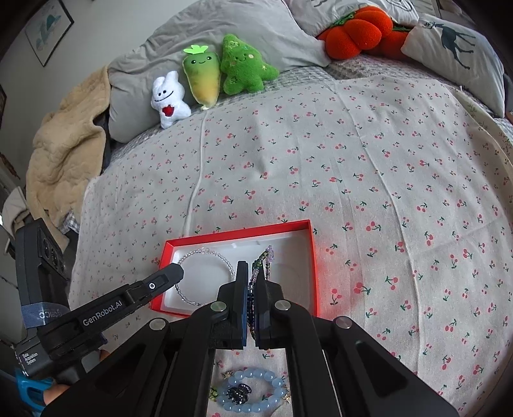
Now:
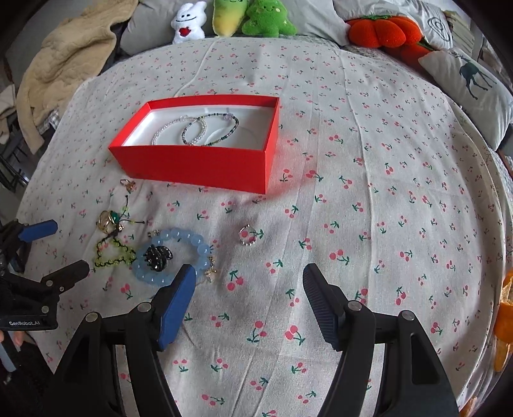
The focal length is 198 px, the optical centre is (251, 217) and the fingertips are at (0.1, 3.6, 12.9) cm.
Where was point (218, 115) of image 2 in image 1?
[248, 249]
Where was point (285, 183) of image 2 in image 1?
[336, 306]
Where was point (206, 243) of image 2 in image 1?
[277, 376]
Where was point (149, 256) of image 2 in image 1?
[232, 395]
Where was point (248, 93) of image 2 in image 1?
[268, 196]
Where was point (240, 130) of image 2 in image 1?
[278, 267]
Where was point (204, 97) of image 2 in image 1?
[228, 232]
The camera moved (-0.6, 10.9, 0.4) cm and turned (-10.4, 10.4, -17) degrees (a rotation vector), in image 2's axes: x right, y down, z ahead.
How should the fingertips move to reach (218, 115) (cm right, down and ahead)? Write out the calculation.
Same point in image 1: (248, 249)
Lens distortion: too large to triangulate
Depth by eye ≈ 20.7 cm
Right of the camera ≈ -3.9 cm
Down from the camera ≈ -11.9 cm
Offset = (right, down, depth) − fingertips = (-3.9, -11.9, 20.7) − (0.1, 3.6, 12.9) = (-4.0, -15.5, 7.8) cm
Between the fingers? no
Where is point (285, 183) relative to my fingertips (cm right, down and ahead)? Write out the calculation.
Same point in image 1: (336, 306)
Lens distortion: too large to triangulate
Depth by eye ≈ 19.7 cm
Right of the camera ≈ 3.5 cm
Down from the camera ≈ -3.5 cm
Offset = (right, down, depth) − fingertips = (3.5, -3.5, 19.7) − (0.1, 3.6, 12.9) = (3.4, -7.1, 6.8) cm
Between the fingers? no
